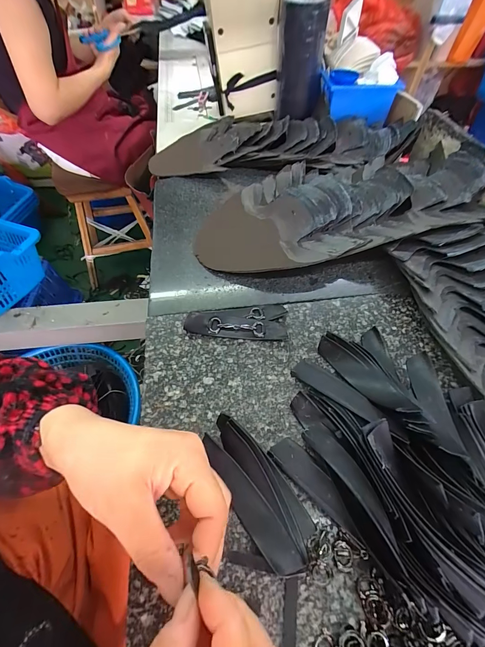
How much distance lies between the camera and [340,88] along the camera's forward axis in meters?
0.603

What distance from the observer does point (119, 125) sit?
0.964m

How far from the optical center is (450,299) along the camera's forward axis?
1.243ft

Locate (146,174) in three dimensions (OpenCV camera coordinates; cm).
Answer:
(-24.1, -37.4, 75.0)

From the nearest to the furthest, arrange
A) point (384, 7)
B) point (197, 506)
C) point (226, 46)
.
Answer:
point (197, 506)
point (226, 46)
point (384, 7)

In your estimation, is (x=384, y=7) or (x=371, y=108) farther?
(x=384, y=7)

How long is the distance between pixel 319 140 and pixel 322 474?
1.967 feet

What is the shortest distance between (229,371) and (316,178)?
0.348 meters

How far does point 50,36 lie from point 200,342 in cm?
99.1

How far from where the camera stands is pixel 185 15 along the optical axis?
1075mm

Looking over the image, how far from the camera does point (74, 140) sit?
92.8 centimetres

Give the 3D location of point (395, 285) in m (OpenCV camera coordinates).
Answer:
(0.210, -0.053, 0.412)

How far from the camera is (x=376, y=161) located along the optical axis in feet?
1.755

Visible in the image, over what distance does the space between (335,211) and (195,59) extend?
978 mm

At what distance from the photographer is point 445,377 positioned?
33.2cm

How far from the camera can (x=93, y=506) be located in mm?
172

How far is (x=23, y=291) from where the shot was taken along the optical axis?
1060 mm

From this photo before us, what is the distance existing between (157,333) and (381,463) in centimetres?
26.3

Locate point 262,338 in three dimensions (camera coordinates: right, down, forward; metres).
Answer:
(0.023, 0.018, 0.353)

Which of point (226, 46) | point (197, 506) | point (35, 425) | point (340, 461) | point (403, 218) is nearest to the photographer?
point (197, 506)

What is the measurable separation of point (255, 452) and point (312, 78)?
2.469 ft

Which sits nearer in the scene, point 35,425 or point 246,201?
point 35,425

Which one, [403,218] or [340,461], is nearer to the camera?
[340,461]
